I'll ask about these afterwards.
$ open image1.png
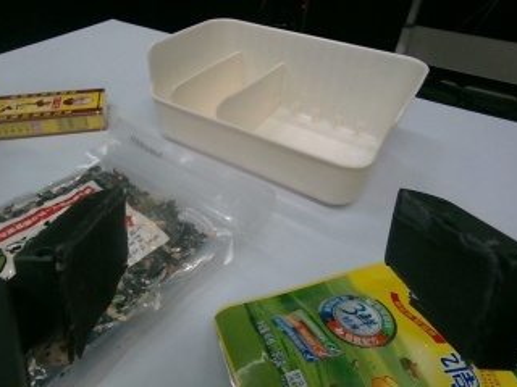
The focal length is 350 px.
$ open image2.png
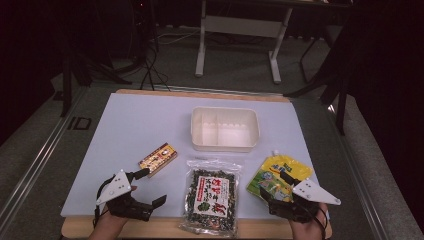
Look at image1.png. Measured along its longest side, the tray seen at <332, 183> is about 9.8in.
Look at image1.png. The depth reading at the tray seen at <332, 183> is 11.0in.
